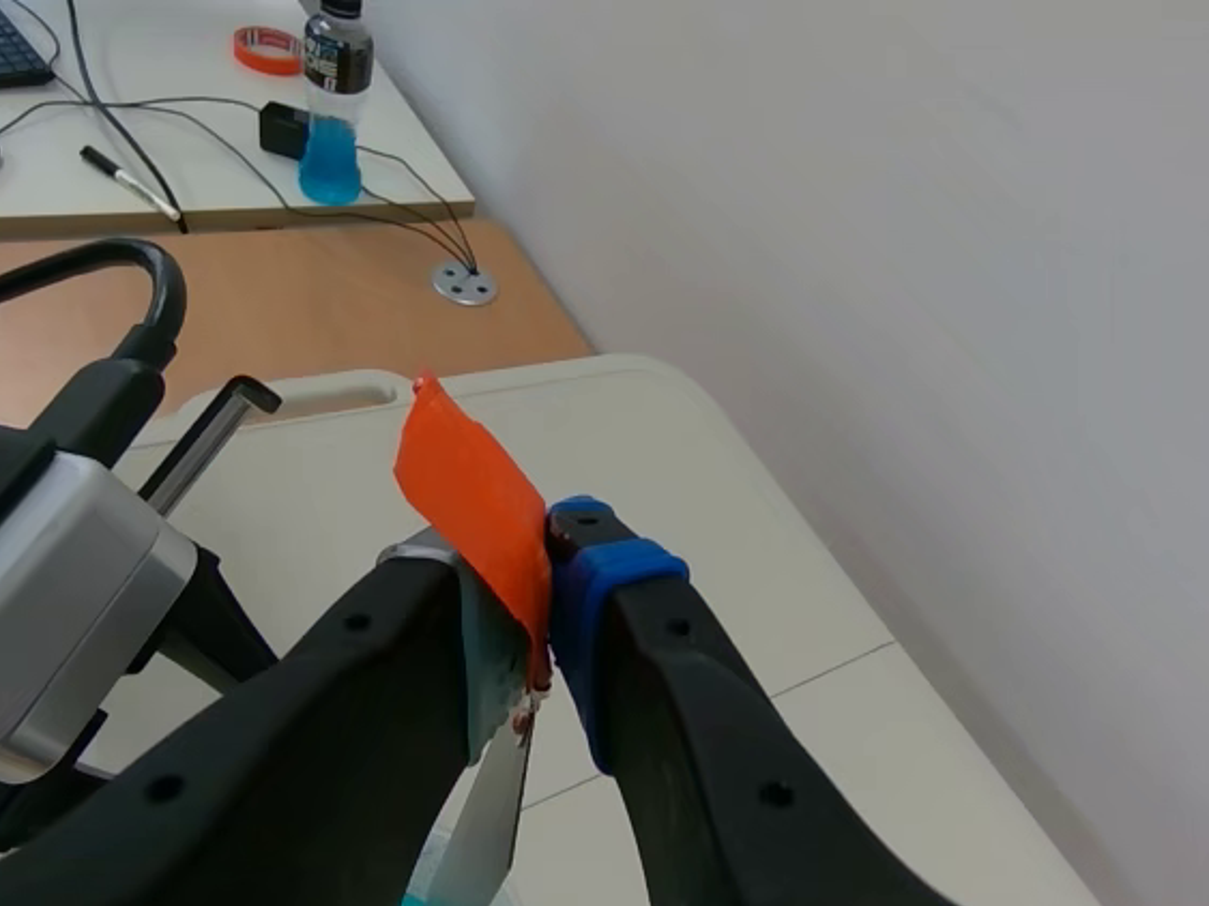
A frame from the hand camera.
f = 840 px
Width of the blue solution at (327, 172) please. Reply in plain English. A gripper closing on the blue solution at (327, 172) needs an opening of about 6.1 centimetres.
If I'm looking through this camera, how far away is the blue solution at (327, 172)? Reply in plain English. In camera coordinates, the blue solution at (327, 172) has a depth of 93.6 centimetres.
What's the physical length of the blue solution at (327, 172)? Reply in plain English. Based on the photo, the length of the blue solution at (327, 172) is estimated at 9.0 centimetres.
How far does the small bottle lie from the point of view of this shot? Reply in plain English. The picture puts the small bottle at a depth of 82.1 centimetres.
